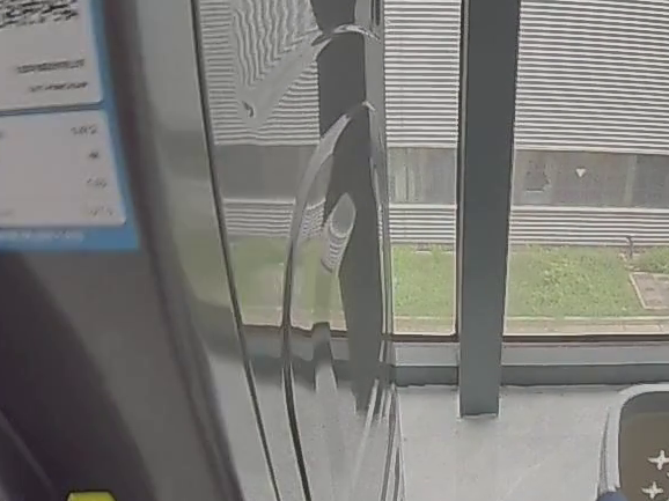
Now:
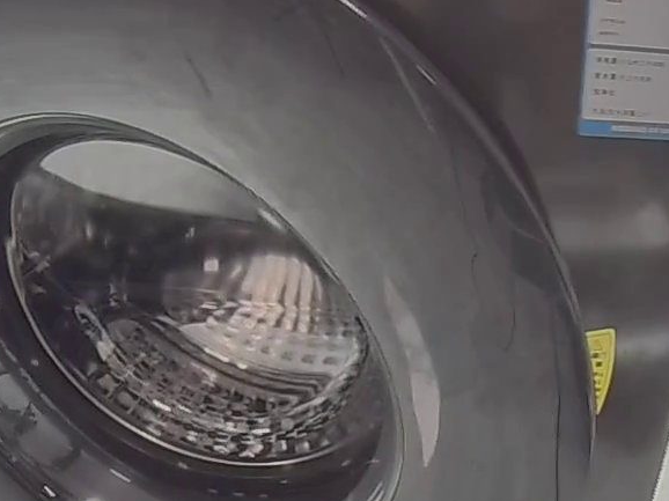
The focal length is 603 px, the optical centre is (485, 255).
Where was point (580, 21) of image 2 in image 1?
out of view
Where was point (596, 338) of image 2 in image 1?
out of view
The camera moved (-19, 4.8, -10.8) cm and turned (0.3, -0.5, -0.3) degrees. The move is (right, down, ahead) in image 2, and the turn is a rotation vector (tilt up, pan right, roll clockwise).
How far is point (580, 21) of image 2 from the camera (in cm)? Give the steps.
In image 1: out of view, so can't triangulate
Depth ≈ 22.5 cm
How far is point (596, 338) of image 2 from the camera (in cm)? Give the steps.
In image 1: out of view, so can't triangulate
Depth ≈ 29.0 cm
